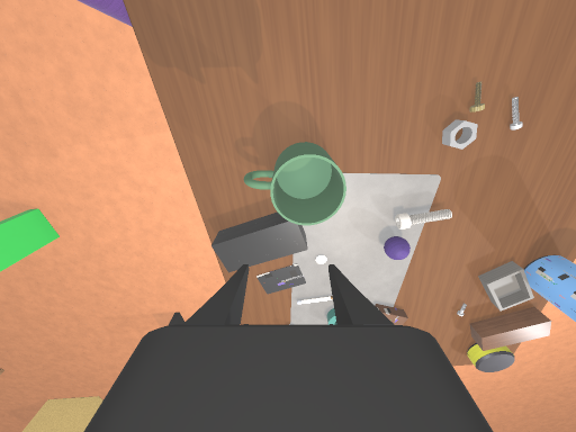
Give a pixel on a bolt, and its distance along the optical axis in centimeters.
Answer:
(421, 217), 33.4 centimeters

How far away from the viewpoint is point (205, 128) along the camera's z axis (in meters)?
0.289

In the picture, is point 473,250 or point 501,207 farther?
point 473,250

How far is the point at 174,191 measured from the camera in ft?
3.591

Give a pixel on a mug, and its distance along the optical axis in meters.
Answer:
(303, 185), 0.322 meters

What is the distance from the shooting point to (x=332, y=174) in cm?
30.7

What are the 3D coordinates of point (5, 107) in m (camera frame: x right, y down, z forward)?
(-1.216, -0.466, 0.912)

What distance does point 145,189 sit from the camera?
1089mm

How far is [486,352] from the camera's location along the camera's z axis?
49.1 centimetres

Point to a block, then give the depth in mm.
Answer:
(259, 241), 324 mm

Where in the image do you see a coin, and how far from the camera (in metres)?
(321, 259), 0.392 metres

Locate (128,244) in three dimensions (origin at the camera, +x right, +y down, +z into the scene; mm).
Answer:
(-939, 169, 1252)

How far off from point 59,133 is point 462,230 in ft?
4.979

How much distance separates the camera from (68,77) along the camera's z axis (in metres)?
0.860

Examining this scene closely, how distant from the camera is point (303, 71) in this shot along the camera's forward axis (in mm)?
258

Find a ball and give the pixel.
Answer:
(397, 248)

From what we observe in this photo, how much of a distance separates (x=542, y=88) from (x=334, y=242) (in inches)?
13.13

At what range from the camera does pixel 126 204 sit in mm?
1128

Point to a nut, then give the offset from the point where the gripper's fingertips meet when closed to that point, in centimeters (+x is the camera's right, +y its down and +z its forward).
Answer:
(464, 137), offset (23.8, -14.1, 14.0)

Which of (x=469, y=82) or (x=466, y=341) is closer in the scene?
(x=469, y=82)

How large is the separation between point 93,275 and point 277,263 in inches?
62.51

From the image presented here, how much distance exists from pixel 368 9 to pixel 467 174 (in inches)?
10.23

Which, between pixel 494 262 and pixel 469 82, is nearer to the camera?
pixel 469 82
